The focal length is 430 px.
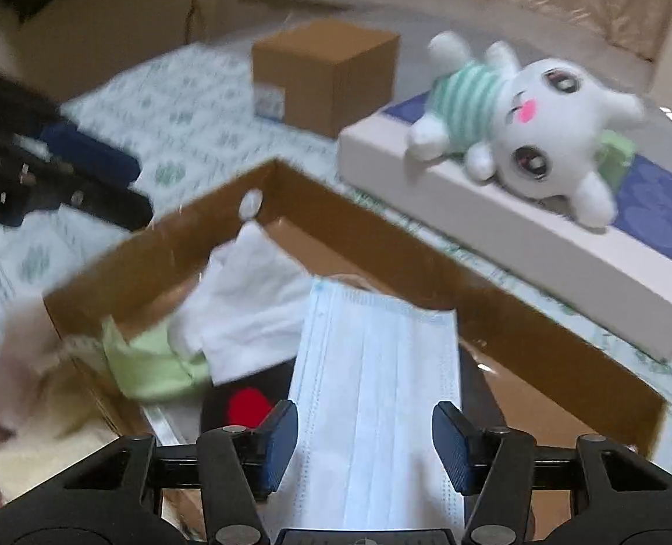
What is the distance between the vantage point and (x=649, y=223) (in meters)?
0.322

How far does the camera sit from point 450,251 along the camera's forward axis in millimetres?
368

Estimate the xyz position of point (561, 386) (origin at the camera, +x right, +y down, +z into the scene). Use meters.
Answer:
(0.146, 0.073, 0.249)

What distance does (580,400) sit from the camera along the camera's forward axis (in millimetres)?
242

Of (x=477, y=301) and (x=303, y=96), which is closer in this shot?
(x=477, y=301)

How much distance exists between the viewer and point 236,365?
0.241 meters

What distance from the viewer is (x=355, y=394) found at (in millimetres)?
219

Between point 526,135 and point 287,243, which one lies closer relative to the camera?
point 526,135

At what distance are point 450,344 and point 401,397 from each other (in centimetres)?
5.1

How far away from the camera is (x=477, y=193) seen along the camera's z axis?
0.335 meters

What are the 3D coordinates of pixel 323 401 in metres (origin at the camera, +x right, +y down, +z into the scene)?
(-0.007, 0.065, 0.214)

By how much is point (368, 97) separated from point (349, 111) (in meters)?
0.042

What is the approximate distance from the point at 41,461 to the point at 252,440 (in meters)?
0.179

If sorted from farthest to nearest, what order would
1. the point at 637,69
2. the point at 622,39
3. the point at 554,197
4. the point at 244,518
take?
the point at 622,39
the point at 637,69
the point at 554,197
the point at 244,518

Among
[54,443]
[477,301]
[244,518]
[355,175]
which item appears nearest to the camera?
[244,518]

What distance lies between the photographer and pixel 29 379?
241 millimetres

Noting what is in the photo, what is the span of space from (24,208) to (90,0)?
57.05 inches

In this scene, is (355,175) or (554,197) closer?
(554,197)

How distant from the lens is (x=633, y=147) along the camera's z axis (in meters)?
0.343

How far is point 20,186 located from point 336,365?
17.6cm

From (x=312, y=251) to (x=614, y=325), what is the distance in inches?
10.08

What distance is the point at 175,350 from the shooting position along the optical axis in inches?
9.85

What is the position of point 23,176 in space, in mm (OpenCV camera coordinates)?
(-106, -34, 117)
